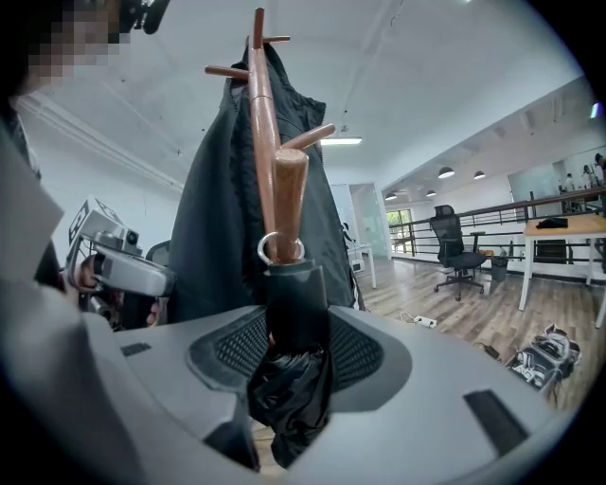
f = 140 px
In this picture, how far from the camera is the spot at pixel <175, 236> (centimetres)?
16.4 centimetres
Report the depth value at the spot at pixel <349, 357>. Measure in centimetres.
6.4 centimetres
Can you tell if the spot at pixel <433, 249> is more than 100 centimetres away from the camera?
Yes
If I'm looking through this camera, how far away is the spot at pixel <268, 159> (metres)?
0.137 metres
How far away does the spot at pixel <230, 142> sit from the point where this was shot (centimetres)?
15.2 centimetres
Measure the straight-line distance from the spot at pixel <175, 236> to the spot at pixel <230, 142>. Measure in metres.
0.150 metres
